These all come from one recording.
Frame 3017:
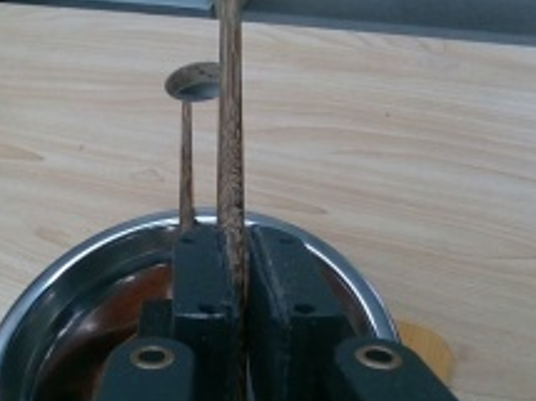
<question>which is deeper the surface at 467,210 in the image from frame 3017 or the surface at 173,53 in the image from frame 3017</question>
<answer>The surface at 173,53 in the image from frame 3017</answer>
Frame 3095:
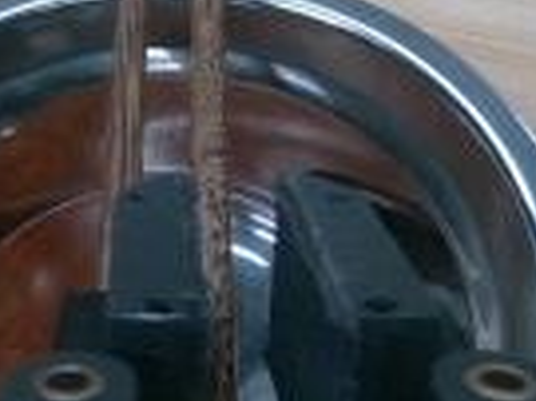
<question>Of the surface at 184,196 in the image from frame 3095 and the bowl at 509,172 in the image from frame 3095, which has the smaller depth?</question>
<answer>The surface at 184,196 in the image from frame 3095</answer>
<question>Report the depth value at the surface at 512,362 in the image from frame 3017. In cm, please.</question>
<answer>22.1 centimeters</answer>
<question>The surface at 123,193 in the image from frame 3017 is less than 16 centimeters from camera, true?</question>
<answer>No</answer>
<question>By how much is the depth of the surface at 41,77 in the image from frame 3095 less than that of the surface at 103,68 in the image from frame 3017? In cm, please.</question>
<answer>22.9 centimeters</answer>
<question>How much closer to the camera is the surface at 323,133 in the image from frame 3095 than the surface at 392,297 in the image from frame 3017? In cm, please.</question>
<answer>8.1 centimeters</answer>
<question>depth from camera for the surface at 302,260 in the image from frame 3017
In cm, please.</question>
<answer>9.4 centimeters</answer>
